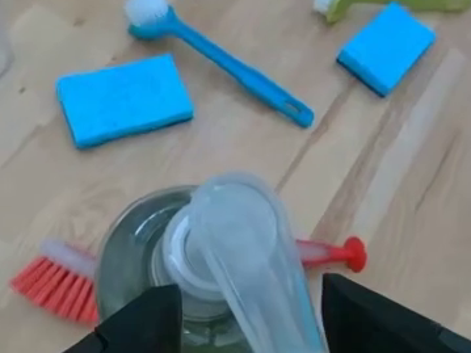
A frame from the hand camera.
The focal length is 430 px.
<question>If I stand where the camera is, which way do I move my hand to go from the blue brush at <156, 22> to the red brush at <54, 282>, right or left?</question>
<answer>left</answer>
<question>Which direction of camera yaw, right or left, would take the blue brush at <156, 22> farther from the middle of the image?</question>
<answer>right</answer>
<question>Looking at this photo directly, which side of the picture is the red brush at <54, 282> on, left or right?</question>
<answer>left</answer>
